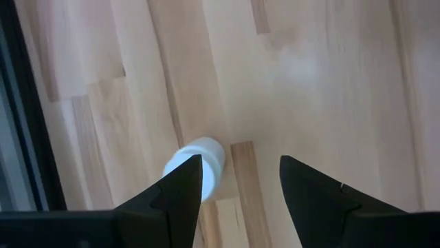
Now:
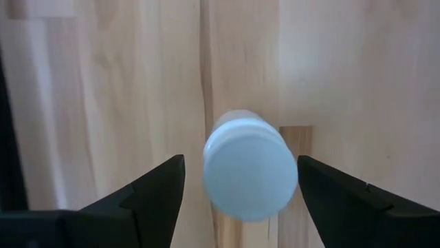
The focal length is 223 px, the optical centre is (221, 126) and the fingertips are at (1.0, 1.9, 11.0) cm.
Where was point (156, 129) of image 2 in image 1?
[148, 158]
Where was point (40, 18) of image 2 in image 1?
[67, 99]
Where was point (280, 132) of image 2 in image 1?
[231, 149]
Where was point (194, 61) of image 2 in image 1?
[166, 110]
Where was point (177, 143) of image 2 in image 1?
[162, 167]
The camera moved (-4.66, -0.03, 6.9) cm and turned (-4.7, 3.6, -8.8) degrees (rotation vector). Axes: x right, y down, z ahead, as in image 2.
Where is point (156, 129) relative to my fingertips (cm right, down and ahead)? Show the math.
In image 1: (148, 158)
Lens distortion: small
With the camera's turn undone = (148, 158) rotated by (4.7, -3.6, 8.8) degrees = (130, 127)
Shift in x = 130 − 156 = -26 px
Pixels from centre = 130 − 221 = -91 px
Depth = (focal length × move right − pixels from centre × move ahead) / shift = (223 × (-4.66) − (-91) × 6.9) / (-26) = (-1039.18 − (-627.9)) / (-26) = -411.28 / (-26) = 15.8 cm
Right of the camera = (x − centre x) × depth / focal length = (156 − 221) × 15.8 / 223 = -4.6 cm
Down from the camera = (y − centre y) × depth / focal length = (129 − 126) × 15.8 / 223 = 0.2 cm
From the fingertips = (right, down, depth) − fingertips = (-4.6, 0.2, 15.8) − (1.0, 1.9, 11.0) = (-5.6, -1.7, 4.8) cm
If I closed now, would that point be between the fingertips? no
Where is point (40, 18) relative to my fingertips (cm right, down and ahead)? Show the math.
In image 1: (67, 99)
Lens distortion: small
With the camera's turn undone = (67, 99) rotated by (4.7, -3.6, 8.8) degrees = (50, 52)
Shift in y = 52 − 18 = 34 px
Pixels from centre = 52 − 126 = -74 px
Depth = (focal length × move down − pixels from centre × move ahead) / shift = (223 × (-0.03) − (-74) × 6.9) / 34 = (-6.69 − (-510.6)) / 34 = 503.91 / 34 = 14.8 cm
Right of the camera ≈ -12.2 cm
Down from the camera ≈ -7.2 cm
From the fingertips = (right, down, depth) − fingertips = (-12.2, -7.2, 14.8) − (1.0, 1.9, 11.0) = (-13.2, -9.1, 3.8) cm
If I closed now, would that point be between the fingertips? no
